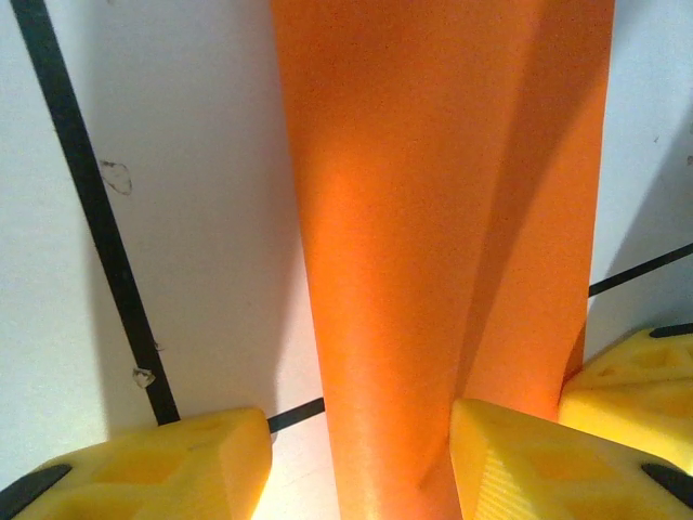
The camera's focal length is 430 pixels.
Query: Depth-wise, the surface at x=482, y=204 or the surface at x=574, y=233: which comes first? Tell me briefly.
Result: Looks like the surface at x=482, y=204.
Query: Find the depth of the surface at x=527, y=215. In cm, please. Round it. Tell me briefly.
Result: Approximately 10 cm.
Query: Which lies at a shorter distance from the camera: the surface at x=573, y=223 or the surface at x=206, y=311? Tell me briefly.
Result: The surface at x=206, y=311.
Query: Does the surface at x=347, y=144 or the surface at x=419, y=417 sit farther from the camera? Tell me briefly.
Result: The surface at x=419, y=417 is further away.
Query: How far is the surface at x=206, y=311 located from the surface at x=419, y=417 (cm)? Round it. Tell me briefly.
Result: About 5 cm, straight-line.
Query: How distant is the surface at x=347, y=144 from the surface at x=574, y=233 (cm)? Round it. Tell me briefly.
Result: My estimate is 7 cm.
